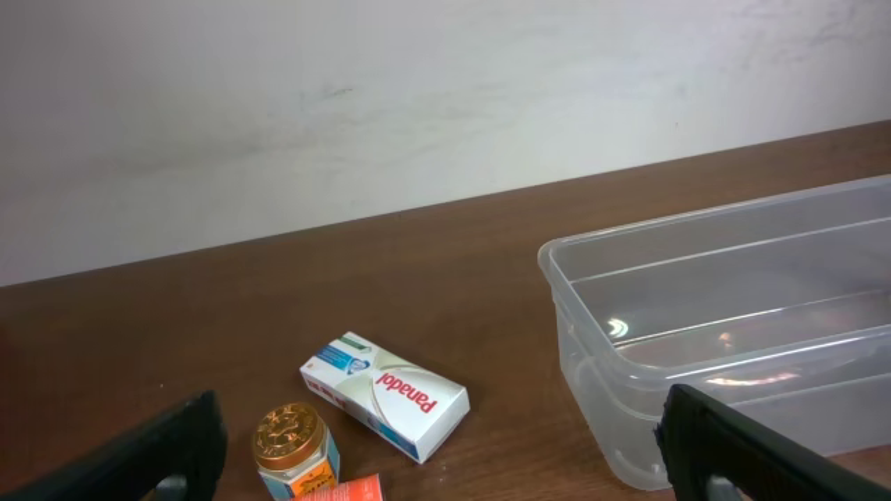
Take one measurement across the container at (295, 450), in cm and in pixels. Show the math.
Real size ≈ 4.1 cm
Edges: (257, 460), (332, 439)
Size in the image = sqrt((332 - 257)^2 + (460 - 439)^2) = 78 px
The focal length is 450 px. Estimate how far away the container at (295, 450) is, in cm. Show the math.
Distance from the camera = focal length * real size / size in the image = 450 * 4.1 / 78 = 23.7 cm
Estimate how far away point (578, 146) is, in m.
0.62
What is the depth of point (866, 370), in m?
0.22
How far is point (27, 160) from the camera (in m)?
0.54
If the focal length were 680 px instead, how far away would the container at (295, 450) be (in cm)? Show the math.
Distance from the camera = focal length * real size / size in the image = 680 * 4.1 / 78 = 35.7 cm
